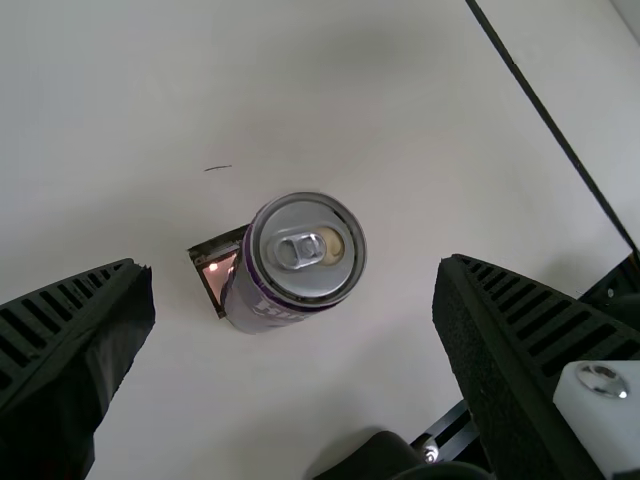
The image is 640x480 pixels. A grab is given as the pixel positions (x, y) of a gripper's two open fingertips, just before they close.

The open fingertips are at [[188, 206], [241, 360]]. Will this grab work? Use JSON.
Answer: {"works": false, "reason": "slips"}

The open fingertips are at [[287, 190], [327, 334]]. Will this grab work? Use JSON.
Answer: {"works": true}

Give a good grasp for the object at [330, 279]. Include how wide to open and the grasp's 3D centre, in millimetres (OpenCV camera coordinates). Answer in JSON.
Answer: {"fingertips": [[247, 203], [341, 320]], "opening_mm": 81, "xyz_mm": [-14, 15, 210]}

